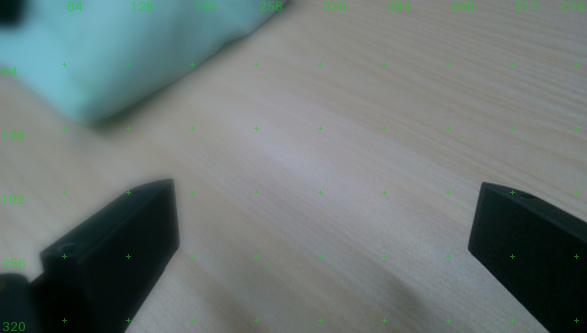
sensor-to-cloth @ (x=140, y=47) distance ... 15 cm
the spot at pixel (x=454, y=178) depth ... 14 cm
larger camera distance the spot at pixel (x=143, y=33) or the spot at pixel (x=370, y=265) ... The spot at pixel (x=143, y=33)
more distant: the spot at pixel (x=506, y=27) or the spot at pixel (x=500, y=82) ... The spot at pixel (x=506, y=27)
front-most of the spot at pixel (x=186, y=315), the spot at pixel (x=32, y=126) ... The spot at pixel (x=186, y=315)
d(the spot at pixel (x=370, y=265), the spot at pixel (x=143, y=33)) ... 15 cm
